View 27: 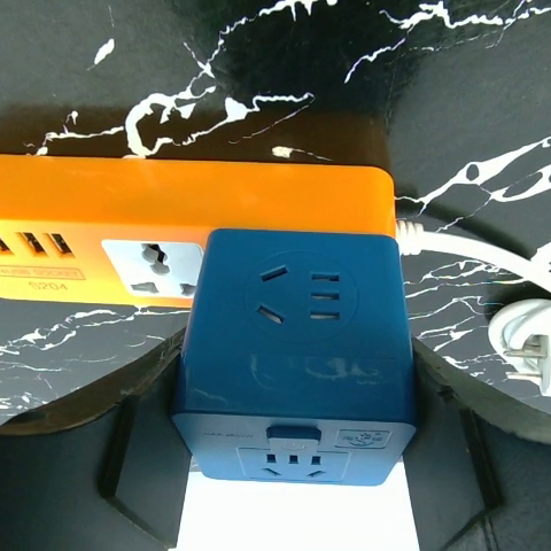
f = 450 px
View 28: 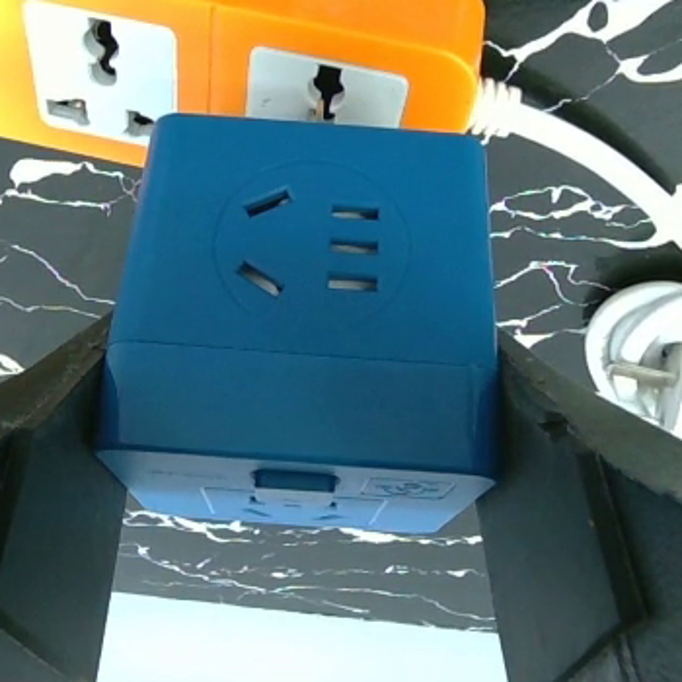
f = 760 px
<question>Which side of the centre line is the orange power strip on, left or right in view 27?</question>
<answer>left</answer>
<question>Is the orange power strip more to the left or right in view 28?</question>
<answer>left</answer>
